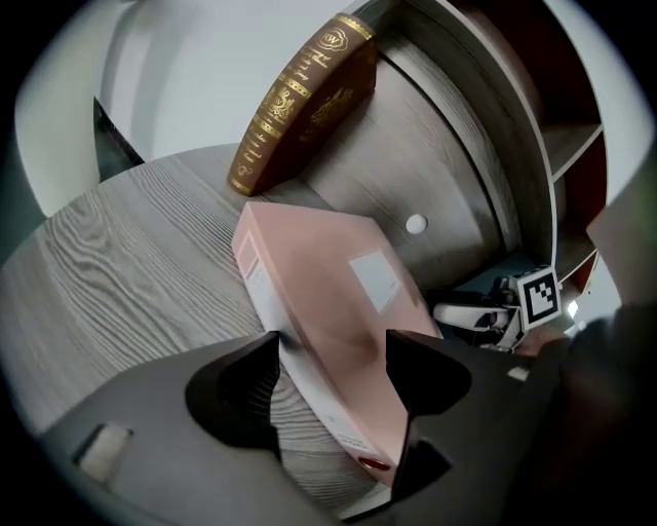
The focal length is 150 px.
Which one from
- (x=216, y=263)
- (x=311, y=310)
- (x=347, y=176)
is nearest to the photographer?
(x=311, y=310)

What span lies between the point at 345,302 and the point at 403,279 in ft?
0.446

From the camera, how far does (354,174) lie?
0.914 feet

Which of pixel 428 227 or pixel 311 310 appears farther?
pixel 428 227

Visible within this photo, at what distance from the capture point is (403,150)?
9.08 inches

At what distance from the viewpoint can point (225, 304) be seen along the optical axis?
108 millimetres

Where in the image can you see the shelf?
(133, 267)

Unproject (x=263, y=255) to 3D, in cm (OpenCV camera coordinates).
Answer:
(-4.5, -0.3, 10.0)

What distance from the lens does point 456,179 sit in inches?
9.13

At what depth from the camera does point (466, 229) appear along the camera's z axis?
286mm

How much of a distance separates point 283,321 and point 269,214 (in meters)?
0.080

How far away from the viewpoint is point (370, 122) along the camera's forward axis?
0.213m

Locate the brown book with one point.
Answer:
(304, 103)

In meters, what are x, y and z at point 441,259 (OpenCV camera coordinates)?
(0.289, -0.001, 0.350)

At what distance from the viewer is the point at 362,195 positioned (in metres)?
0.303

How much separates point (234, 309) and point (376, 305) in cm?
12.5

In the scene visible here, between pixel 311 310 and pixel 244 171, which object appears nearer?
pixel 311 310

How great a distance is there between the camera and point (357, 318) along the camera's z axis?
0.116 metres

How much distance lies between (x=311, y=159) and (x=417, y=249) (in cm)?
31.4
